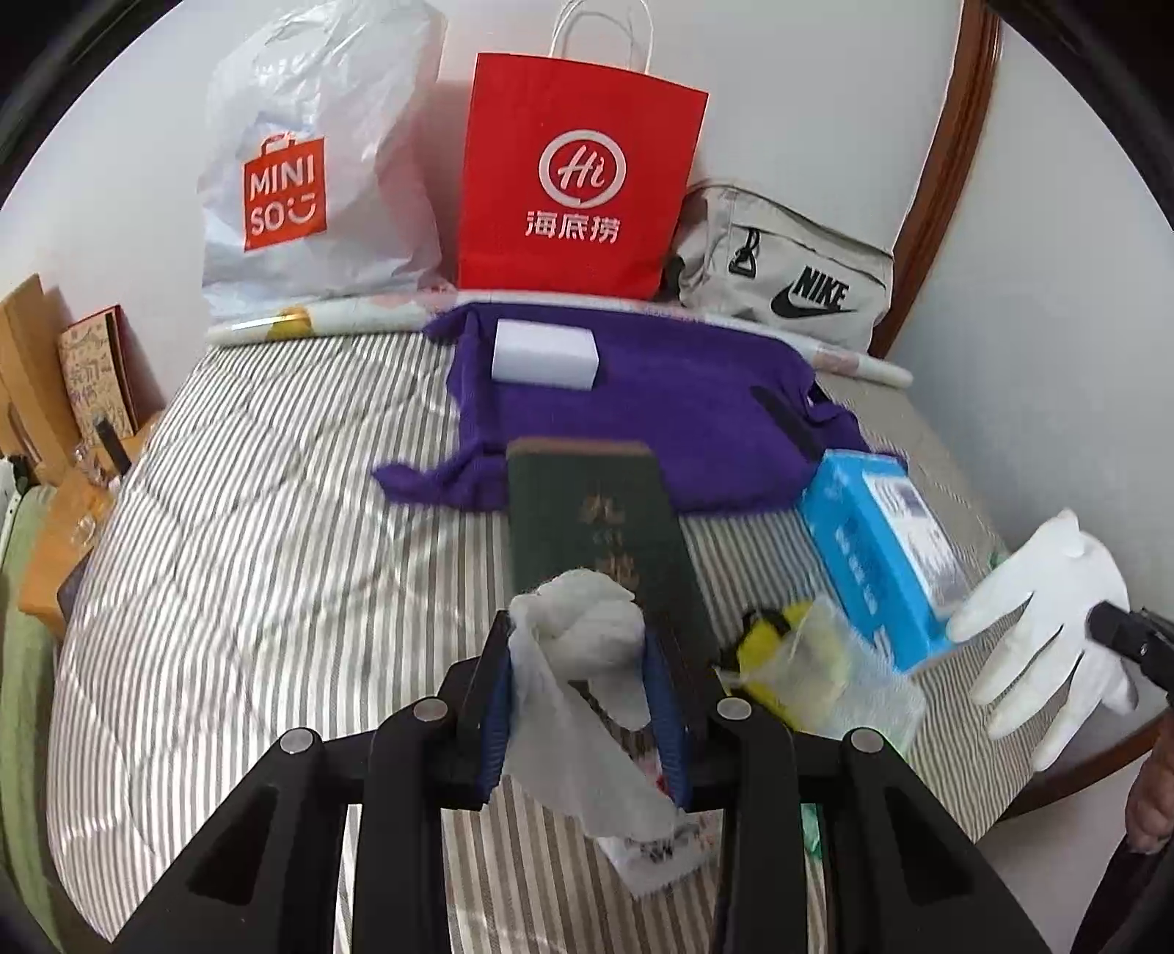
The striped bedcover at column 258, row 594 and the white block at column 532, row 352 sit about 25 cm from each other.
At full length, the white block measures close to 8 cm.
